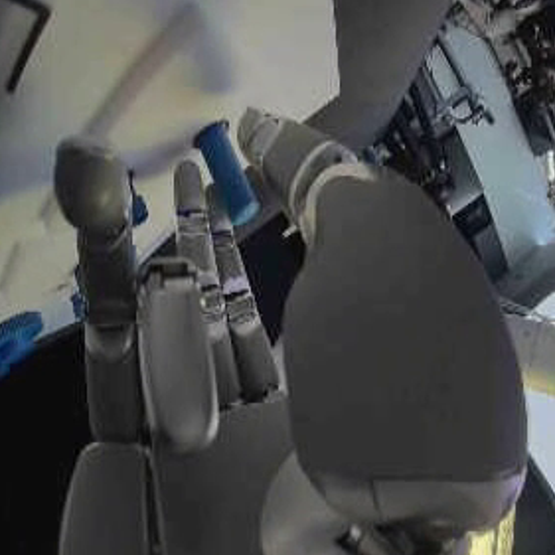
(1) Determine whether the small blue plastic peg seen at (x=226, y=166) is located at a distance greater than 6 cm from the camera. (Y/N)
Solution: Y
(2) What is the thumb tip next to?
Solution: The thumb tip is next to a small blue cylinder.
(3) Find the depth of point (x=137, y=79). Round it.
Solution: ~8 cm
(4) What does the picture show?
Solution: A grey robotic hand with a small blue cylinder by its fingers, in front of a pale surface and a cluttered background.
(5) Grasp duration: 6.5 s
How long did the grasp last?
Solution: 6.5 s
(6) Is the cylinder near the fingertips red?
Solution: No, it's blue.
